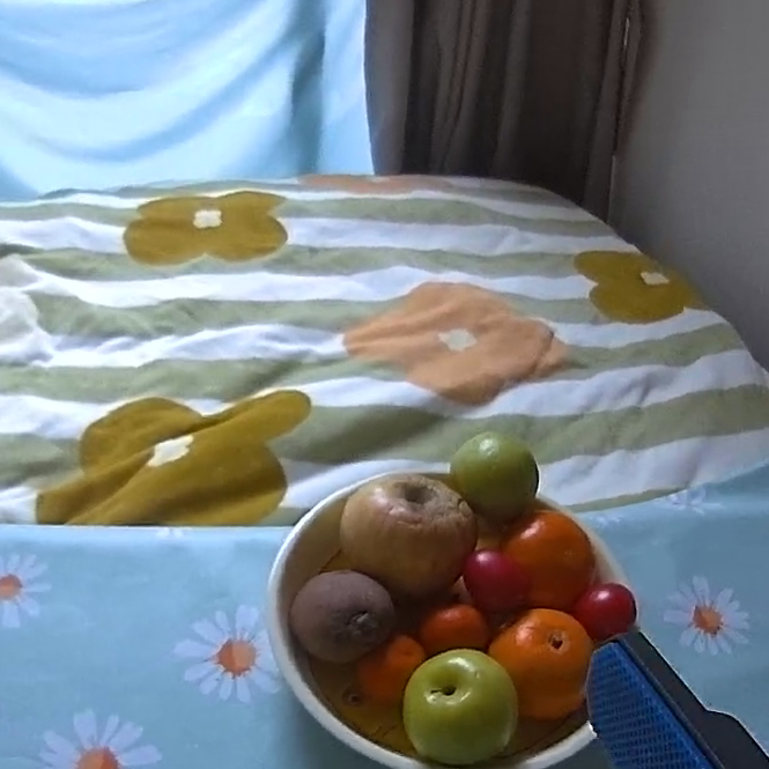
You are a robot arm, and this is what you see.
I need the width of the kiwi. Measure in centimeters. about 4.8 cm
Which sits in front relative to the camera, the white bowl or the kiwi? the kiwi
From the camera, how far is the green apple seen at (x=458, y=700) (centimeters)? about 28.6 cm
So how far away from us is the brown apple seen at (x=407, y=527) in this picture (centimeters)? about 35.1 cm
